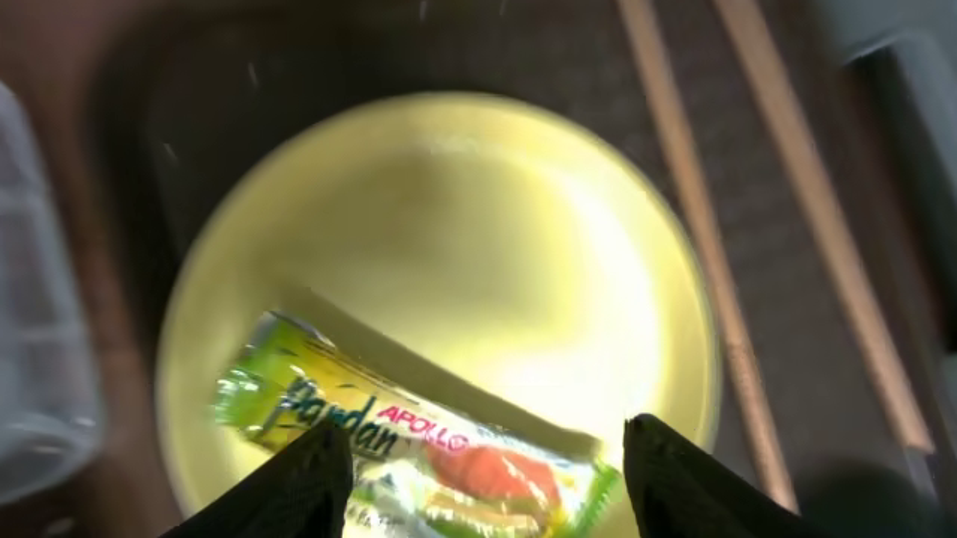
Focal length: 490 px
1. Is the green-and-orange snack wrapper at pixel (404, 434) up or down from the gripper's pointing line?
Down.
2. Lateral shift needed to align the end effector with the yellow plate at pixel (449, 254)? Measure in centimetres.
Left 1.1 cm.
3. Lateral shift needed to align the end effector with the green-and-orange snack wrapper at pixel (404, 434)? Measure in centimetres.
Left 2.5 cm.
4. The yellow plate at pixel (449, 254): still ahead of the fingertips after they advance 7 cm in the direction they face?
Yes.
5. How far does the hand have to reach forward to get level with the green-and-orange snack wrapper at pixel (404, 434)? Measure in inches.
Around 2.0 in.
